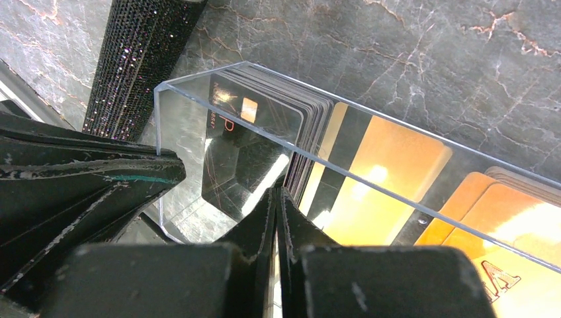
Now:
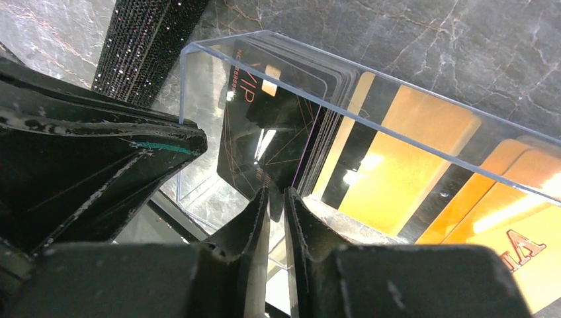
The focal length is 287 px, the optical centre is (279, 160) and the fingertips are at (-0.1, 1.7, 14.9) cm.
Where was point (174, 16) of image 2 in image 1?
[155, 51]
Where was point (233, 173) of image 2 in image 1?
[218, 197]
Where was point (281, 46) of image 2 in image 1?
[257, 78]
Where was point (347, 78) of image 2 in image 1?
[319, 110]
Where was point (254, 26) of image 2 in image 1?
[235, 56]
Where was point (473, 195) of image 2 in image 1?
[445, 226]
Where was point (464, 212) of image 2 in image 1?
[439, 241]
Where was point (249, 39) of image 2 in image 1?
[226, 72]
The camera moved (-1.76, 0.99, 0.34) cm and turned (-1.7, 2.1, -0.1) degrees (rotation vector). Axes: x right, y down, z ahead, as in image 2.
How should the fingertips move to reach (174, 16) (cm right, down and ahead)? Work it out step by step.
In image 1: (155, 51)
Lens distortion: small
Corrected for the turn = (155, 51) rotated by (1.7, -2.1, 0.1) degrees = (141, 39)
Disparity in x = 141 − 174 = -33 px
Pixels from centre = 141 − 279 = -138 px
Depth = (focal length × move right − pixels from centre × move ahead) ÷ disparity = (287 × (-1.76) − (-138) × 0.34) ÷ (-33) = (-505.12 − (-46.92)) ÷ (-33) = -458.2 ÷ (-33) = 13.9 cm
Right of the camera = (x − centre x) × depth ÷ focal length = (174 − 279) × 13.9 ÷ 287 = -5.1 cm
Down from the camera = (y − centre y) × depth ÷ focal length = (16 − 160) × 13.9 ÷ 287 = -7.0 cm
From the fingertips = (right, down, depth) − fingertips = (-5.1, -7.0, 13.9) − (-0.1, 1.7, 14.9) = (-5.0, -8.7, -1.0) cm
Between the fingers? no
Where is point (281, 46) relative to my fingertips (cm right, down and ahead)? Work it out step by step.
In image 1: (257, 78)
Lens distortion: small
Corrected for the turn = (257, 78) rotated by (1.7, -2.1, 0.1) degrees = (246, 68)
Disparity in x = 246 − 281 = -35 px
Pixels from centre = 246 − 279 = -33 px
Depth = (focal length × move right − pixels from centre × move ahead) ÷ disparity = (287 × (-1.76) − (-33) × 0.34) ÷ (-35) = (-505.12 − (-11.22)) ÷ (-35) = -493.9 ÷ (-35) = 14.1 cm
Right of the camera = (x − centre x) × depth ÷ focal length = (281 − 279) × 14.1 ÷ 287 = 0.1 cm
Down from the camera = (y − centre y) × depth ÷ focal length = (46 − 160) × 14.1 ÷ 287 = -5.6 cm
From the fingertips = (right, down, depth) − fingertips = (0.1, -5.6, 14.1) − (-0.1, 1.7, 14.9) = (0.2, -7.3, -0.8) cm
Between the fingers? no
